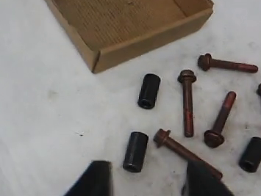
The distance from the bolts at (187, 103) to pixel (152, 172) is eight centimetres.
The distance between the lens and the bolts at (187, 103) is thirty-seven centimetres.
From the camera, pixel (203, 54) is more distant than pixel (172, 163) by seven centimetres.
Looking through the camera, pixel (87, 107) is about thirty-five centimetres away.
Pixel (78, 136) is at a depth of thirty-three centimetres.
